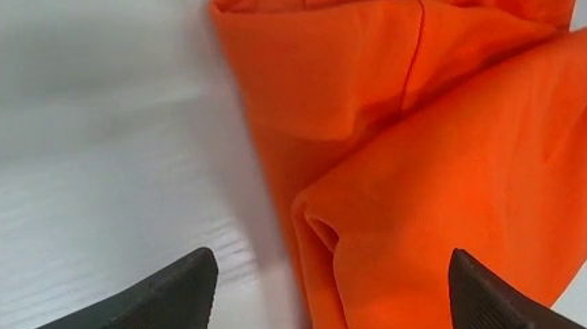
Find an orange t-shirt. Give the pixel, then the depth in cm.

(460, 125), 21.1 centimeters

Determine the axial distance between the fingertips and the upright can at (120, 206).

Not in this picture.

